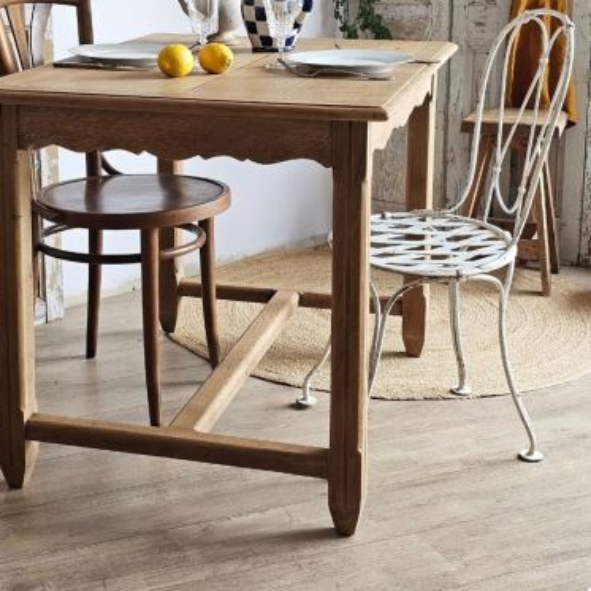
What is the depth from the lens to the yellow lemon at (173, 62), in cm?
264.8
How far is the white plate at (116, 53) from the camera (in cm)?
292.6
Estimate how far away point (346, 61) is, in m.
2.79
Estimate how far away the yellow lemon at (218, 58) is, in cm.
270.3
